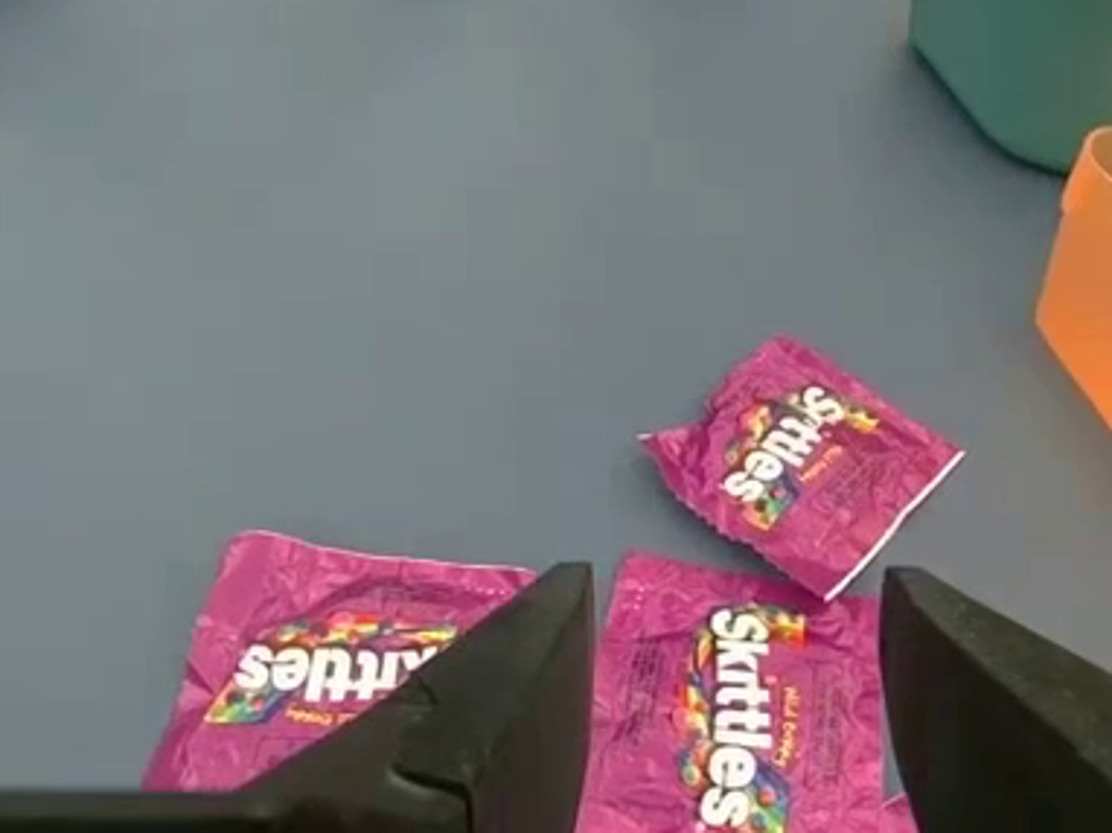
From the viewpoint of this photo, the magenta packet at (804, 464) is 0.275 m away.
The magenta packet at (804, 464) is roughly 0.065 m across.
